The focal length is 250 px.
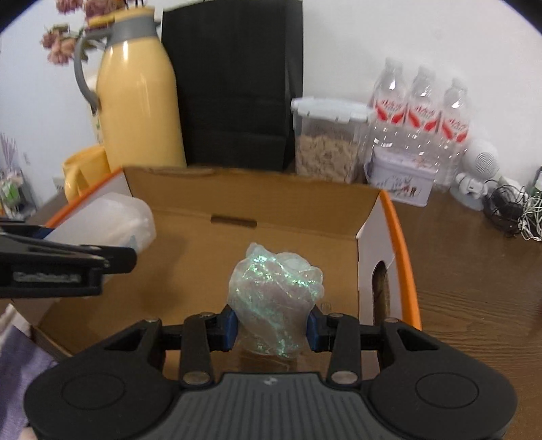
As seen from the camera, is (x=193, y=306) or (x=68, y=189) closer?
(x=193, y=306)

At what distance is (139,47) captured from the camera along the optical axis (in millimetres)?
238

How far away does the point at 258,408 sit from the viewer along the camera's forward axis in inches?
1.80

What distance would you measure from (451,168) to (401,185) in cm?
14.8

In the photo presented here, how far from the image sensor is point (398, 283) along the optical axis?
0.153 m

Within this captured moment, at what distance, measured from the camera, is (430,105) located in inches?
12.57

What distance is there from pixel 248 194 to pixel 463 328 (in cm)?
26.8

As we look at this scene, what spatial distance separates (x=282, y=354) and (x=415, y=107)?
0.428m

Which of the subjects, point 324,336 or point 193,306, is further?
point 193,306

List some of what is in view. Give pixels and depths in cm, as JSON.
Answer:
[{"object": "open cardboard box", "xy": [236, 202], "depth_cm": 28.1}, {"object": "crumpled iridescent wrapper", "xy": [274, 301], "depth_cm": 11.6}, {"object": "desk", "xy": [474, 270], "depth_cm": 24.4}]

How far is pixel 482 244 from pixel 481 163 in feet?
0.518

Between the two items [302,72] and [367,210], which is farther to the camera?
[302,72]

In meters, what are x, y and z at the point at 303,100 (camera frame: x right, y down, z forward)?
(0.049, -0.224, 0.344)

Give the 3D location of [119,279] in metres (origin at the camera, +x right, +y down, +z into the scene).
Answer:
(-0.161, 0.037, 0.231)

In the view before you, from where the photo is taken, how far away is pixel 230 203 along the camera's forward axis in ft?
0.931

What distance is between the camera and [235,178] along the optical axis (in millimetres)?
259

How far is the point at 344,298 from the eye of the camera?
220 millimetres

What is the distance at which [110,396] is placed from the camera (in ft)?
0.135
